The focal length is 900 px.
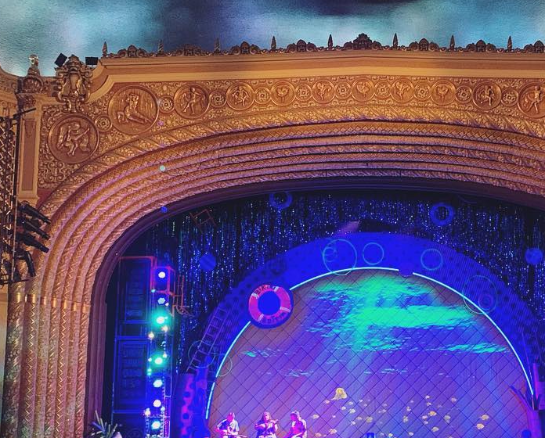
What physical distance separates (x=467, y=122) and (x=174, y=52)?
6661 mm

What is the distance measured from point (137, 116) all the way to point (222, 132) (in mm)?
2004

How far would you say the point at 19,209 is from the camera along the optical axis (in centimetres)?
2035

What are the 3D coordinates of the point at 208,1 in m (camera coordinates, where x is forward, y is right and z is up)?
(21.61, -1.44, 5.00)

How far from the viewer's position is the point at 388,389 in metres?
22.6

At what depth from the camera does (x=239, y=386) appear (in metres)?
23.1

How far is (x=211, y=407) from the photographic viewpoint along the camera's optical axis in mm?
23146

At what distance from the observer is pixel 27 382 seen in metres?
19.9

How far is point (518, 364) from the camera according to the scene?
22201mm

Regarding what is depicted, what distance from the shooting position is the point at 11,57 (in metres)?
22.9

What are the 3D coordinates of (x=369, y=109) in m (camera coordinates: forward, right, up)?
(19.99, 2.14, 2.41)

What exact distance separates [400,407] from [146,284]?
7.05 meters

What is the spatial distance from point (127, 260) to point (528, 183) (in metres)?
9.91

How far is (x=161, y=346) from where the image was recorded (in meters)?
22.3

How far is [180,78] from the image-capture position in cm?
2078

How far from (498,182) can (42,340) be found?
35.6 ft

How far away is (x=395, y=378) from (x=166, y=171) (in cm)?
767

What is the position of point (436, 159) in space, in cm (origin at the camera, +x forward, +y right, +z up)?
(2075, 379, 137)
